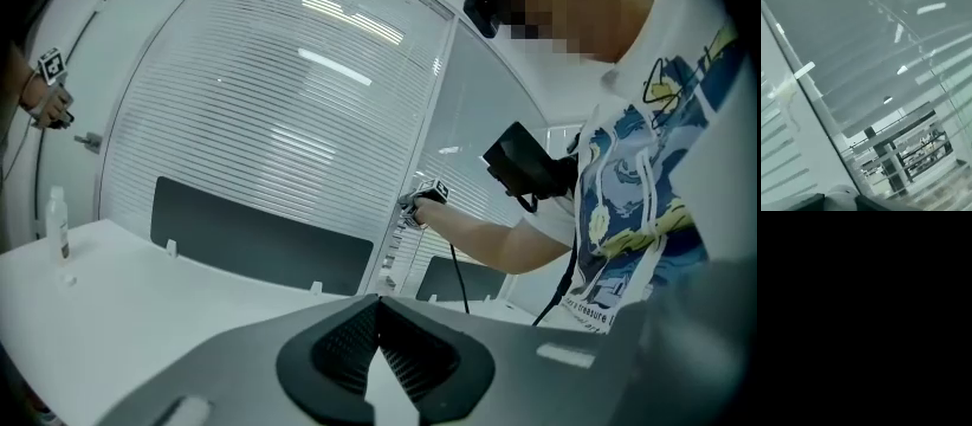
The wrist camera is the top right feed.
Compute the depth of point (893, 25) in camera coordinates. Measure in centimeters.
About 15.7 cm.
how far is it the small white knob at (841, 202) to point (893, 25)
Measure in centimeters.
About 20.8 cm.
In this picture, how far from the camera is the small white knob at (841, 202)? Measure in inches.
About 3.3 in.
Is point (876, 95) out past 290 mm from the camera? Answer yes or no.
No.
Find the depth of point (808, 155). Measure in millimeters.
About 97 mm.
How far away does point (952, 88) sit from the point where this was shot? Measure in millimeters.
About 144 mm.
